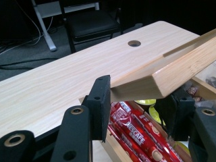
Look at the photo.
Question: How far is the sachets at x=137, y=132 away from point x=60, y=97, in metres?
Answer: About 0.243 m, straight-line.

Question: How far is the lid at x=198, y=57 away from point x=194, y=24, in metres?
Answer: About 1.311 m, straight-line.

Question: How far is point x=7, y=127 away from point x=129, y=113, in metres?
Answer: About 0.274 m, straight-line.

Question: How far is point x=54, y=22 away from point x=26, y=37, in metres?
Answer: About 0.585 m, straight-line.

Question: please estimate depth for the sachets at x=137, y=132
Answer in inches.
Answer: Its depth is about 8.5 in.

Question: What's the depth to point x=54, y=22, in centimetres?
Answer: About 213.5 cm from the camera.

